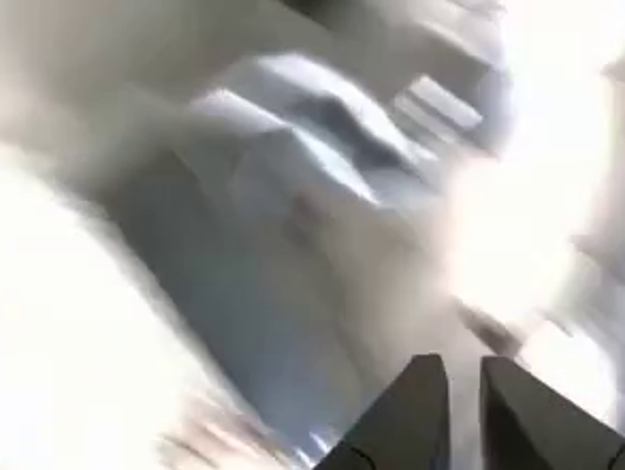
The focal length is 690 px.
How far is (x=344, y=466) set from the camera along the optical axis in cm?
6.8

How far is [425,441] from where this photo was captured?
0.242 feet

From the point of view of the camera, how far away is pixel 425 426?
78 millimetres

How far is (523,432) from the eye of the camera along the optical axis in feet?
0.255

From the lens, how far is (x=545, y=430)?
0.076 meters
